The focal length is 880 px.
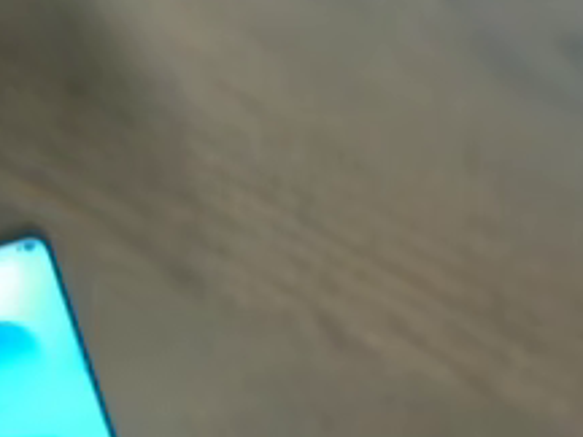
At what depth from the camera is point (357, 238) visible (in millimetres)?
454

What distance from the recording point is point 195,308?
1.298 ft

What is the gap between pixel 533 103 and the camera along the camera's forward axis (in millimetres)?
554

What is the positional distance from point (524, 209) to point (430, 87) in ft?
0.290

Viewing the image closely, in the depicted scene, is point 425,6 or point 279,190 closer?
point 279,190

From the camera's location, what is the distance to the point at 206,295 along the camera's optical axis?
401 millimetres

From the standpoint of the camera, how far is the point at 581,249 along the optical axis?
0.541 metres

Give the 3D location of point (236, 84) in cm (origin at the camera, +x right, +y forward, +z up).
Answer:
(-2.8, 43.9, 6.8)

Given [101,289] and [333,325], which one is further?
[333,325]

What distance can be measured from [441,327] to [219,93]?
0.165 meters

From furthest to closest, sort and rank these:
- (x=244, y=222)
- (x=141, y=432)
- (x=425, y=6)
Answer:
(x=425, y=6), (x=244, y=222), (x=141, y=432)

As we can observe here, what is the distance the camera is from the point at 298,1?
47.6 centimetres

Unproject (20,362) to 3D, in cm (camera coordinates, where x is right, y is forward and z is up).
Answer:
(-10.6, 33.9, -5.6)

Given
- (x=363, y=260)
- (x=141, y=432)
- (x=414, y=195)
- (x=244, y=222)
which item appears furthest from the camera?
(x=414, y=195)

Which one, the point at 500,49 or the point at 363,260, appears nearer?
the point at 363,260

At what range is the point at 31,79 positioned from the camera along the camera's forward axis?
0.380m

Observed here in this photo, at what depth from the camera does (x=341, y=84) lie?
18.74 inches

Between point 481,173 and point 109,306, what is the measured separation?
0.240m

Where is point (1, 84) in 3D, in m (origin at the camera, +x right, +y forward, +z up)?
(-0.128, 0.372, 0.058)

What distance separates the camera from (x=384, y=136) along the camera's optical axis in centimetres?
48.2

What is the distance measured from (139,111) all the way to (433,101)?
0.185m

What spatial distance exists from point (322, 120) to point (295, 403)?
14.5 cm

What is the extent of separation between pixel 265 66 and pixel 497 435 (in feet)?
0.723
